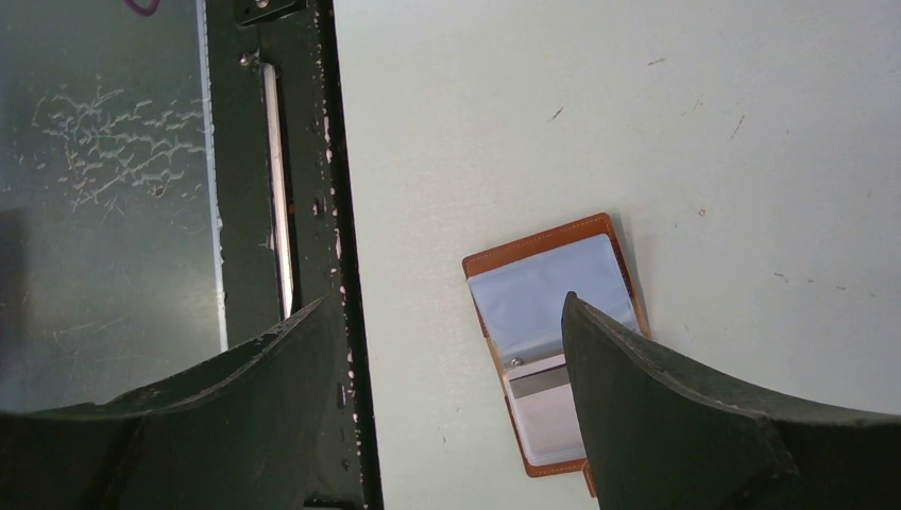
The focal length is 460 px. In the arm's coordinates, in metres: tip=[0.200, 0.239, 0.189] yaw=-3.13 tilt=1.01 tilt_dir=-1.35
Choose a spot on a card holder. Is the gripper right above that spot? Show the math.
Card holder: pixel (524, 275)
Spot straight below the gripper: (526, 300)
Gap right in the picture ~ -0.001 m
Gap up in the picture ~ 0.016 m
Picture right, in the arm's axes = (cos(yaw), sin(yaw)) = (cos(-3.13), sin(-3.13)) = (-1.000, -0.012)
Picture up, in the arm's axes = (-sin(yaw), cos(yaw)) = (0.012, -1.000)
Move = gap right * picture right + gap up * picture up = -0.001 * (-1.000, -0.012) + 0.016 * (0.012, -1.000) = (0.001, -0.016) m
Goal = tip + move = (0.200, 0.239) + (0.001, -0.016) = (0.201, 0.223) m
Length of the move = sqrt(0.001**2 + (-0.016)**2) = 0.016 m
Lined up (within 0.02 m)? 0.016 < 0.02, so yes
